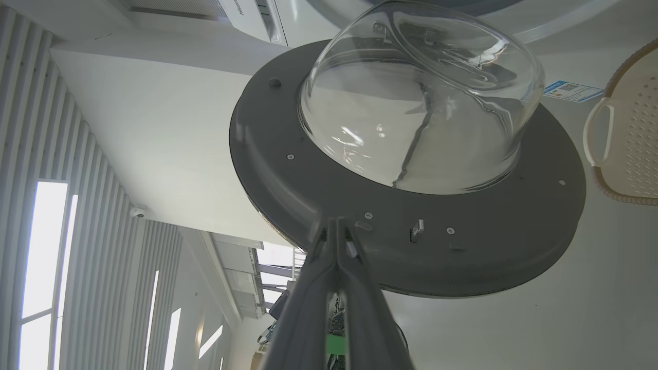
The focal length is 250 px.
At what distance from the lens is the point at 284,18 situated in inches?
18.66

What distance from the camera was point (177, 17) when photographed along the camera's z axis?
1.890 m
